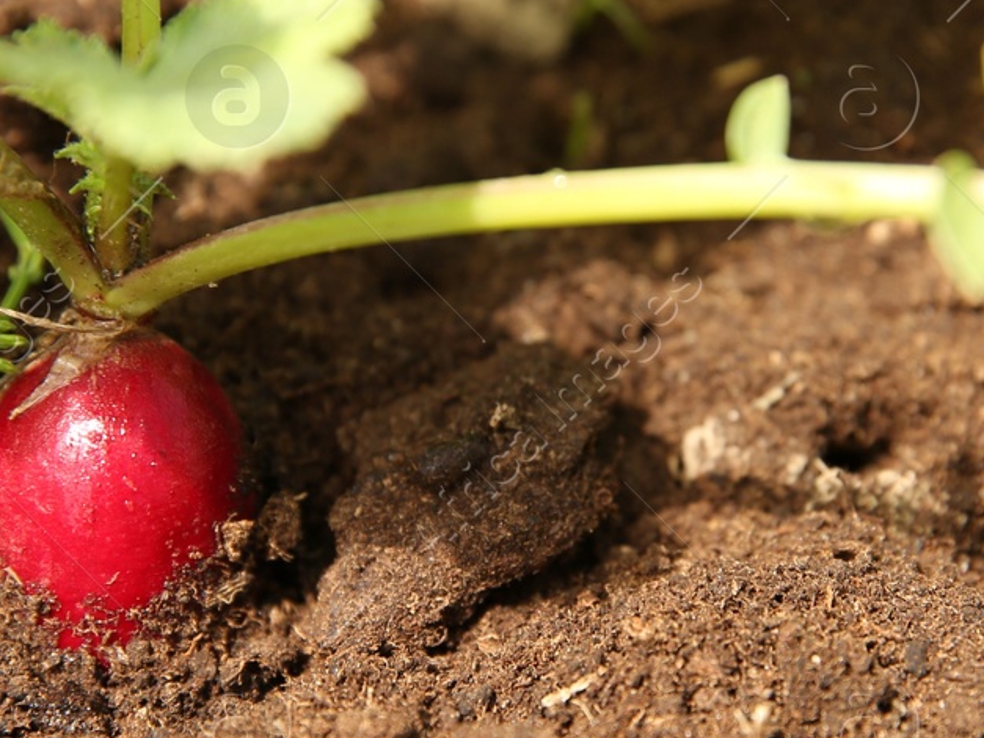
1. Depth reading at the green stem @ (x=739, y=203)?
17.4 cm
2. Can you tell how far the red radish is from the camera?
19.3 cm
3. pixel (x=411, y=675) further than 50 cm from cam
no
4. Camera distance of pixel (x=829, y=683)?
19.2 cm
